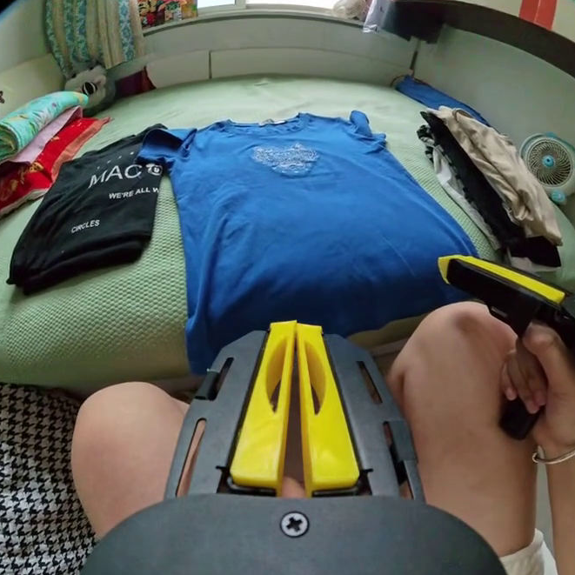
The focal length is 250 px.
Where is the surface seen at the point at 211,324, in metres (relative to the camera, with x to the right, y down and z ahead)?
(-0.105, 0.049, 0.327)

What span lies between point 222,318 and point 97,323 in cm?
20.6

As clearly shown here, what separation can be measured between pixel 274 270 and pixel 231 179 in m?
0.25

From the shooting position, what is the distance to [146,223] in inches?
15.61

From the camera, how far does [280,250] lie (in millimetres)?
366

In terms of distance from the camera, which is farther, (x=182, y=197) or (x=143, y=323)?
(x=182, y=197)

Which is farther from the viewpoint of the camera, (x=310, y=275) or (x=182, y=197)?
(x=182, y=197)

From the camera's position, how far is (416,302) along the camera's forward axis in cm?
37.9

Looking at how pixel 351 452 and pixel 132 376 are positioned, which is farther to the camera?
pixel 132 376

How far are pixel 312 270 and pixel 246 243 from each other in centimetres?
10.9

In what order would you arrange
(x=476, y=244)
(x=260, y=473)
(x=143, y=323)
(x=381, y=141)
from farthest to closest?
(x=381, y=141) → (x=476, y=244) → (x=143, y=323) → (x=260, y=473)

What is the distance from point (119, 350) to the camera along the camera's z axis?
31.6 cm

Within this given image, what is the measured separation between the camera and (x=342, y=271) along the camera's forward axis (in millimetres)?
356

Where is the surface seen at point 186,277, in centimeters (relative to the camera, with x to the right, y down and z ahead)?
(-14.7, -1.8, 34.6)

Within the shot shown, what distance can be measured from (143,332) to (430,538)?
38.2cm

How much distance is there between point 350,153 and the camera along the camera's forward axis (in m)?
0.55

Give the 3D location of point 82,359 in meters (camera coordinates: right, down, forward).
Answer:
(-0.337, 0.097, 0.305)

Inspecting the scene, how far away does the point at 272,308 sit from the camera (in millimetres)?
342

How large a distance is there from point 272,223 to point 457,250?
0.33 metres

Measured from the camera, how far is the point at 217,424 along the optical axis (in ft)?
0.22

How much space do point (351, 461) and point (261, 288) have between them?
11.54 inches

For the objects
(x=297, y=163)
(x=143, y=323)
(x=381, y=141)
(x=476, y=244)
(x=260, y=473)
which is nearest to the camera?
(x=260, y=473)

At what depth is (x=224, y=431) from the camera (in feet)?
0.22
